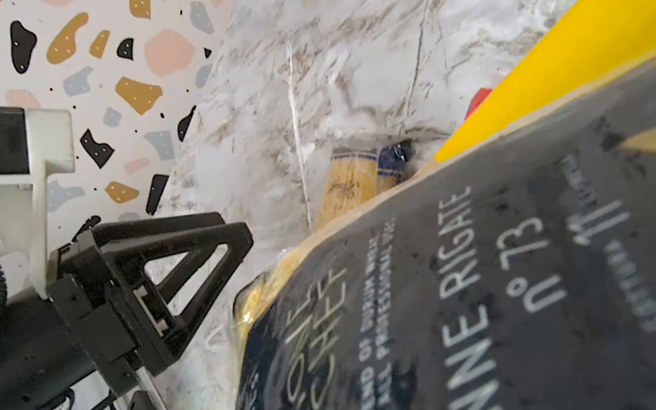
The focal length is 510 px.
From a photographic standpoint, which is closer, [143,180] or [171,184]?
[171,184]

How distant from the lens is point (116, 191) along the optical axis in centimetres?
69.9

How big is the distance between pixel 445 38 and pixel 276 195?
0.195m

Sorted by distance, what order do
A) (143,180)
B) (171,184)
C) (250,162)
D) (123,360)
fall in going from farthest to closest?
(143,180)
(171,184)
(250,162)
(123,360)

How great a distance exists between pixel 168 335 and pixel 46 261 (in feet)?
0.236

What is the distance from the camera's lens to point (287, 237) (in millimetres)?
438

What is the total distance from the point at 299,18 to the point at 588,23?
333 mm

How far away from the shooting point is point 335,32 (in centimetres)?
46.9

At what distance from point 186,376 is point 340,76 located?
1.001 ft

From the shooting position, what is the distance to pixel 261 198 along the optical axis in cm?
48.5

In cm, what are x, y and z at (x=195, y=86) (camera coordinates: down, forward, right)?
(-14.7, 71.6, -17.7)

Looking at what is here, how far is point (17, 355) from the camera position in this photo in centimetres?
26.2

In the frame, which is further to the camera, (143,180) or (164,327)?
(143,180)

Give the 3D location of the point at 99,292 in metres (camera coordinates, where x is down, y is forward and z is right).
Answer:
(0.042, 0.262, -0.114)

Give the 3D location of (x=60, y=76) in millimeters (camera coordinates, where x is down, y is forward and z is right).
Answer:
(-139, 632, -312)

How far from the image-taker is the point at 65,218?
2.216 feet

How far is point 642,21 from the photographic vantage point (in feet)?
0.731

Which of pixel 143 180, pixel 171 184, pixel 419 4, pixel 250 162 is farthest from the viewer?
pixel 143 180

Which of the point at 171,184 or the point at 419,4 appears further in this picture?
the point at 171,184

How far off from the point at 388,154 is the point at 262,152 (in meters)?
0.202

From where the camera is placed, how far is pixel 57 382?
273 millimetres

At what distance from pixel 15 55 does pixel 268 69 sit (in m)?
0.294

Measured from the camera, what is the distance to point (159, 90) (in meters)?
0.693
